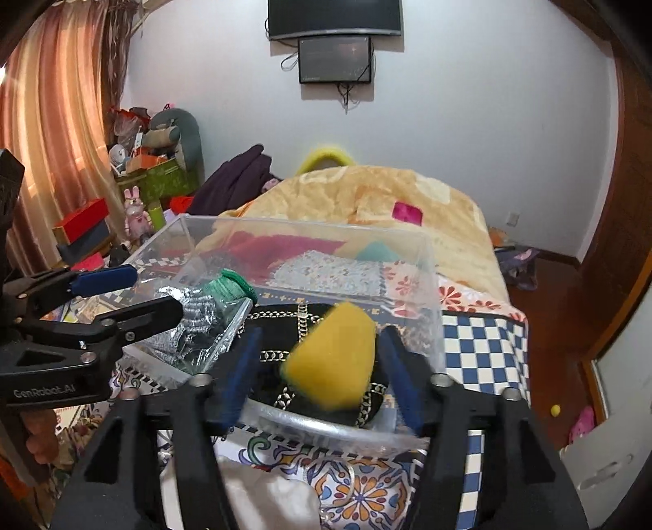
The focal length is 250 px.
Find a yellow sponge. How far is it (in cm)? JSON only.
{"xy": [329, 367], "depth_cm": 11.7}
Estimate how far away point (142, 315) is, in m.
0.104
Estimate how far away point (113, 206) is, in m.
1.262
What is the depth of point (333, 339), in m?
0.128
